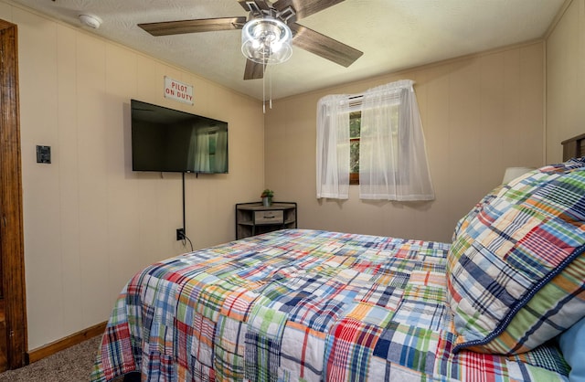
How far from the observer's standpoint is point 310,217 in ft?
11.5

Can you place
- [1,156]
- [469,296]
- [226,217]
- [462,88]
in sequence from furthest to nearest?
[226,217], [462,88], [1,156], [469,296]

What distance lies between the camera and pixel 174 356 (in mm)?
1077

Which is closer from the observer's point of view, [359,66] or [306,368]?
[306,368]

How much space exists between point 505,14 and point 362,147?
1.57 m

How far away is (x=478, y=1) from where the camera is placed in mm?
1733

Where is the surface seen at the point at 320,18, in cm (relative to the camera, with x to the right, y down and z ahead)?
(21, -129, 192)

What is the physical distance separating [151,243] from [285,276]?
190 centimetres

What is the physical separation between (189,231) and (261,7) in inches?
90.7

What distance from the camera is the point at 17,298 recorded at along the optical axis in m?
1.72

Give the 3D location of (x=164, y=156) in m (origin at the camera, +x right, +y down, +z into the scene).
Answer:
(-1.24, -0.33, 2.47)

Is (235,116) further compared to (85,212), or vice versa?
(235,116)

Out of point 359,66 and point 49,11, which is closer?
point 49,11

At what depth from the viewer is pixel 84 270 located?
6.76ft

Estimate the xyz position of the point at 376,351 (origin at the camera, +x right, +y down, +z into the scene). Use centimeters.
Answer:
(23, 44, 71)

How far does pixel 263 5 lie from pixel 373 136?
1962 millimetres

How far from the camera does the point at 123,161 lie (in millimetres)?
2311

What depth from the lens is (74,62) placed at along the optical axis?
6.56ft

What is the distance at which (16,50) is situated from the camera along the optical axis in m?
1.71

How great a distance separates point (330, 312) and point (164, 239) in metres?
2.28

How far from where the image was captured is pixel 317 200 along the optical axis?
3.45m

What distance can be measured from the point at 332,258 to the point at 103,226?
1962 millimetres

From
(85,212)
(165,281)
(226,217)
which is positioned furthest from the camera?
(226,217)
